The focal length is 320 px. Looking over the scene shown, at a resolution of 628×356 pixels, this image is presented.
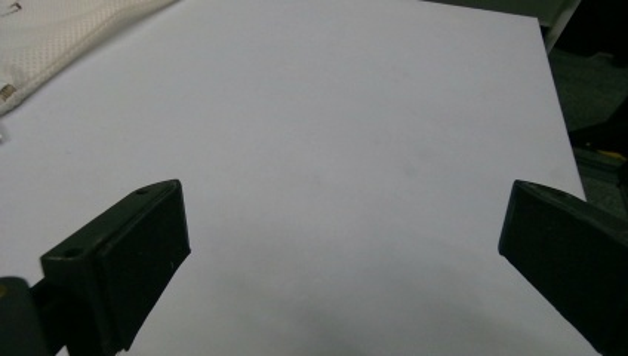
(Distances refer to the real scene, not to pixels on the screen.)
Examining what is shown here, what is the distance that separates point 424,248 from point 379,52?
0.192m

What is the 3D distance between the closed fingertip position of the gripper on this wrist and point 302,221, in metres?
0.063

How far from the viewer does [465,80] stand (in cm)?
26.1

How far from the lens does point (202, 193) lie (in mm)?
182

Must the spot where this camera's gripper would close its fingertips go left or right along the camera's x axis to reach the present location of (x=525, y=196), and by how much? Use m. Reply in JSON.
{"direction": "right", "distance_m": 0.046}

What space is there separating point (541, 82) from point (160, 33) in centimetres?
33.7

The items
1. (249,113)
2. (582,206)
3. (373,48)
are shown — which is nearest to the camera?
(582,206)

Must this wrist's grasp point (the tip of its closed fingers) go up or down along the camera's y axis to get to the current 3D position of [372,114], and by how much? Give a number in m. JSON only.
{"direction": "up", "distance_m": 0.051}

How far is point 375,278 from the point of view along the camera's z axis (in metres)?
0.153

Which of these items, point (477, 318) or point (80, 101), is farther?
point (80, 101)

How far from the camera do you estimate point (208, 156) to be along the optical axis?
0.200 m

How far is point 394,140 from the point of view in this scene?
0.703 ft

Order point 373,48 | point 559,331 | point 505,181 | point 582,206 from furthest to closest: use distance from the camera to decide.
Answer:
point 373,48
point 505,181
point 559,331
point 582,206

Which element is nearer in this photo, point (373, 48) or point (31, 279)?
point (31, 279)

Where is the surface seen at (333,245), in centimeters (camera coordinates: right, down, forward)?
(1.0, 3.4, 16.3)

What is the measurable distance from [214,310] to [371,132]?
14.3 centimetres

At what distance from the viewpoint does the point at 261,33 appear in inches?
11.95

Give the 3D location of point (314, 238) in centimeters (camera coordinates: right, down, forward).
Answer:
(0.1, 3.1, 16.6)

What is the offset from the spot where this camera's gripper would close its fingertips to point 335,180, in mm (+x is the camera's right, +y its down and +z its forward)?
(4, -5, 78)

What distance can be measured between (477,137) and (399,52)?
11.5 centimetres

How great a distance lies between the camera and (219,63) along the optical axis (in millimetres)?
269

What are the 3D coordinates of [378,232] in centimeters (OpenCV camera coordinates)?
(3.4, 2.9, 16.9)

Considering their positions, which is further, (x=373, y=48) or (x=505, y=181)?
(x=373, y=48)

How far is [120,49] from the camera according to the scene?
0.919ft

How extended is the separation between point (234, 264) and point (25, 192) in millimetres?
131

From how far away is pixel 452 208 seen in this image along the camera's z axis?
0.180 m

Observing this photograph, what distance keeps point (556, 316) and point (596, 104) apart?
138.0cm
